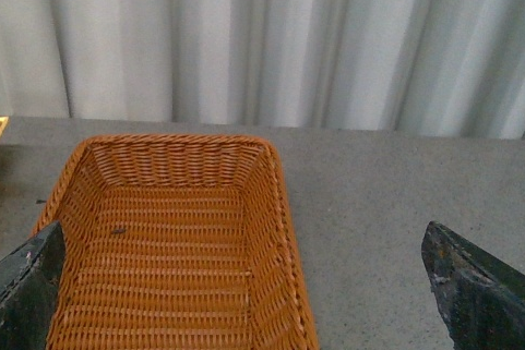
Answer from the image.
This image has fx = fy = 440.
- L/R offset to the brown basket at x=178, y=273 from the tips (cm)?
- left 2.9 centimeters
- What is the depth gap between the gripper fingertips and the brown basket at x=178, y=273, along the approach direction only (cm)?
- 22.6 centimeters
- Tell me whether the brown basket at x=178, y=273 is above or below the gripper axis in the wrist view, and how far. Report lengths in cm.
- down 26.2 centimeters
